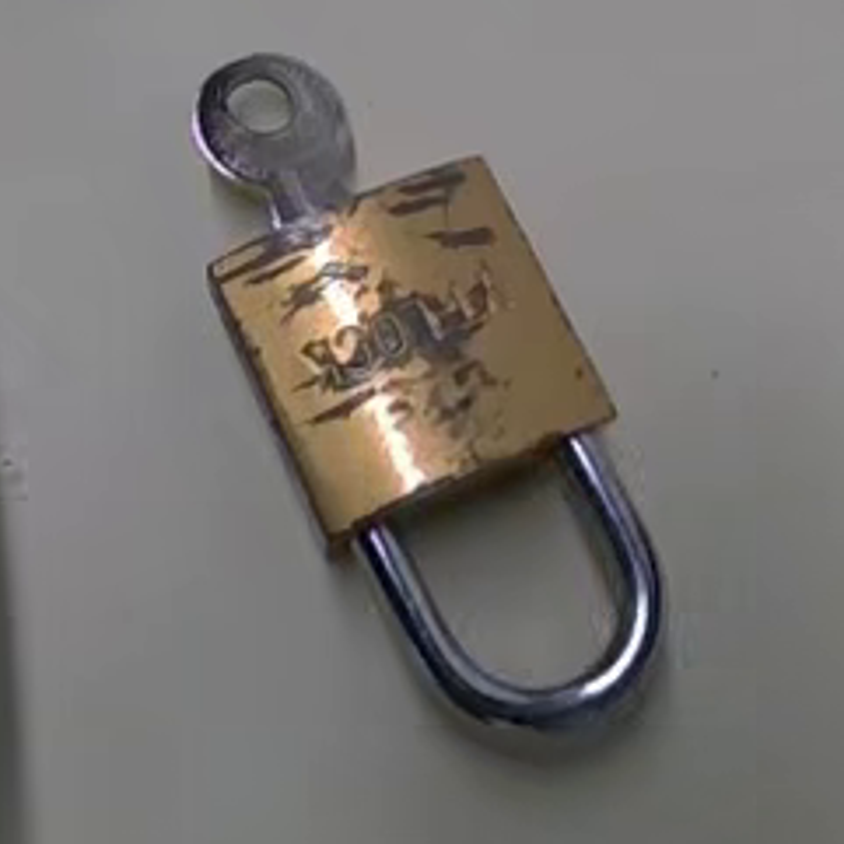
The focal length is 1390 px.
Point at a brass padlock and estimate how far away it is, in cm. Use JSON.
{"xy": [404, 341], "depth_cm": 9.9}
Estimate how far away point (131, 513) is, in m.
0.103
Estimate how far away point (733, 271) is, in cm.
11.0
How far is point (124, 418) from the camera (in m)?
0.106
